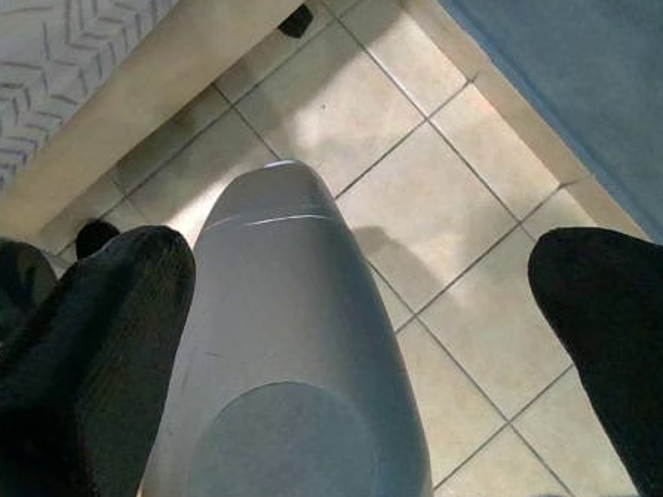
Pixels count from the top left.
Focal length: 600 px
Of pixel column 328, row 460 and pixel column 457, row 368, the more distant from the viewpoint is pixel column 457, row 368.
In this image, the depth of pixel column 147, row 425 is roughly 0.083 m.
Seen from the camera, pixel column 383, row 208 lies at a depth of 0.789 m.
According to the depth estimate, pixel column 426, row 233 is 0.792 m from the camera.
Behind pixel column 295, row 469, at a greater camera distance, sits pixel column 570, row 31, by 0.432 m.
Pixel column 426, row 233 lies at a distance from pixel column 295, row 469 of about 0.658 m.
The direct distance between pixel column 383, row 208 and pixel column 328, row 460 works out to 0.648 m.
